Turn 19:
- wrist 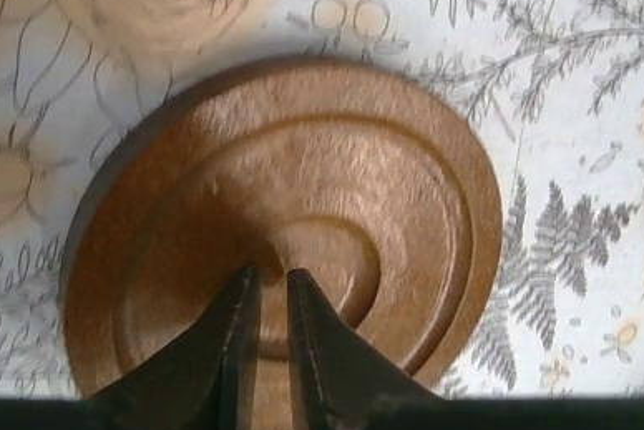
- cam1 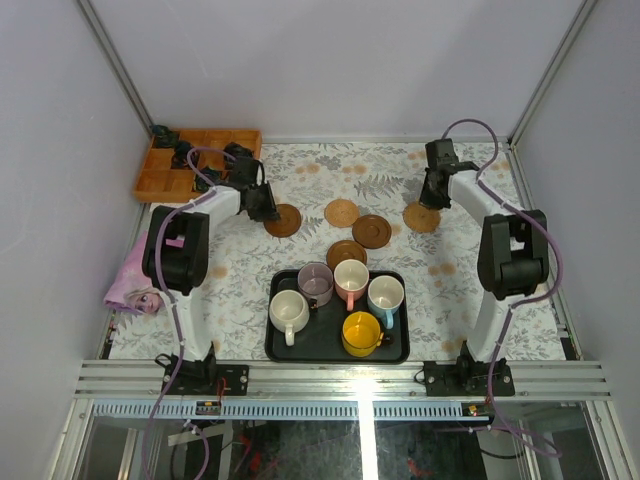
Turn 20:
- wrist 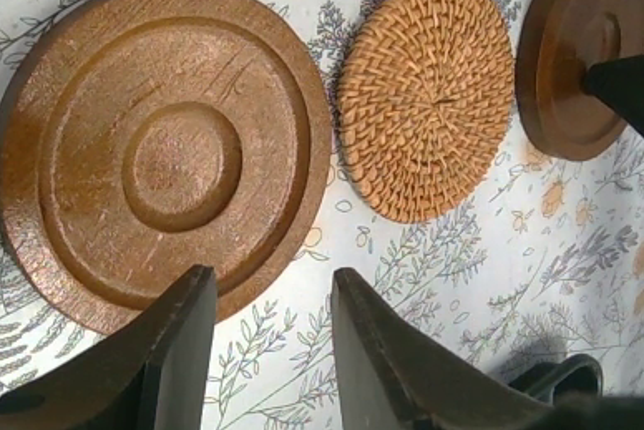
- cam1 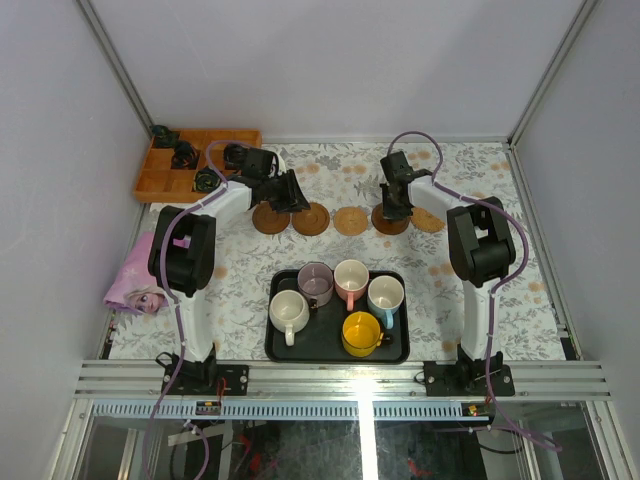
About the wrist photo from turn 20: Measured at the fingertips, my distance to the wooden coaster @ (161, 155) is 6.3 cm.
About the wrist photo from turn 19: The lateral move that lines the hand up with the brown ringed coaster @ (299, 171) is 0.7 cm to the right.
